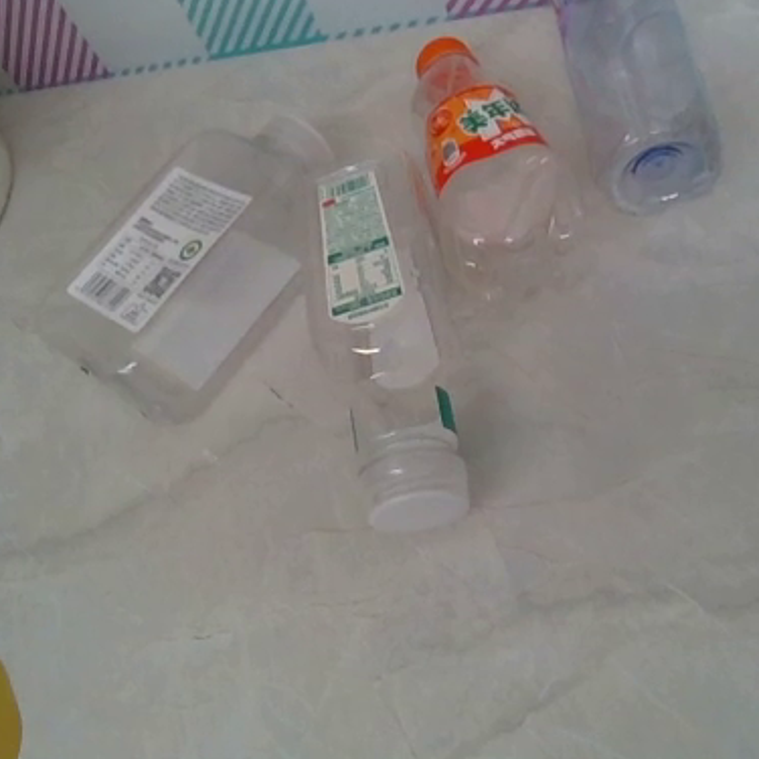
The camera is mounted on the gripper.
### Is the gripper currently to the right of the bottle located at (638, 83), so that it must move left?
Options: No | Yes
No

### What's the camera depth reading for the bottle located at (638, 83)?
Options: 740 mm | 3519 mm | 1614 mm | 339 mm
339 mm

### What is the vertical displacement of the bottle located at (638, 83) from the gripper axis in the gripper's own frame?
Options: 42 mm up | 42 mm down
42 mm up

